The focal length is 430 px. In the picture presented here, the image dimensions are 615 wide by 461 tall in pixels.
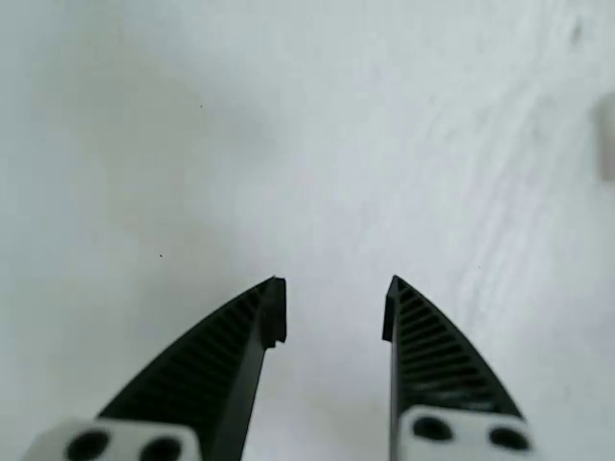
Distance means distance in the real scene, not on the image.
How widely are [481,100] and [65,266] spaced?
9.05 inches

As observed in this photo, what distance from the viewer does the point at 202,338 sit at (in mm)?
103

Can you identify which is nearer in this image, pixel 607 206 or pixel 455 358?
pixel 455 358

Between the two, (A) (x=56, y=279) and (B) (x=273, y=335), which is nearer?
(B) (x=273, y=335)

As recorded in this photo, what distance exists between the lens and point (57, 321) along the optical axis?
0.251m

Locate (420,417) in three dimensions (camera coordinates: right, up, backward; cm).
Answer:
(2.0, -3.3, -7.7)

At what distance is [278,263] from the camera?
21.9cm

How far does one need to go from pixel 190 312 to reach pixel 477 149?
0.539ft

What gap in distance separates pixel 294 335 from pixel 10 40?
0.701 feet

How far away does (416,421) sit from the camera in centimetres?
7.7

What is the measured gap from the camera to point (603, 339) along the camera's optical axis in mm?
195

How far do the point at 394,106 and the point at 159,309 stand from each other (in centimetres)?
16.0

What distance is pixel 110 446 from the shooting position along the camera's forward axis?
0.072 m

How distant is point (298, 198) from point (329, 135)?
0.033m

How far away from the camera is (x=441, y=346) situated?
10.0 cm

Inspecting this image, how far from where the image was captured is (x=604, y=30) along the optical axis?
174 millimetres

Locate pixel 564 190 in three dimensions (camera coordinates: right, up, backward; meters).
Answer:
(0.111, 0.017, -0.188)

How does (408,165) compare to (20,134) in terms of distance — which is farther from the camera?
(20,134)

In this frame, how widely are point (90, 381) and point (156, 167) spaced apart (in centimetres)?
13.3

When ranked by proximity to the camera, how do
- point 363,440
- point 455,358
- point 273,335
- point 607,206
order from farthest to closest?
point 363,440 → point 607,206 → point 273,335 → point 455,358

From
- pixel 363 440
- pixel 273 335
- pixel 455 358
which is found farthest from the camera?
pixel 363 440

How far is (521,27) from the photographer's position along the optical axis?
180 mm

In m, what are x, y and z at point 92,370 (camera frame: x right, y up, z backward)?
(-0.124, -0.081, -0.251)
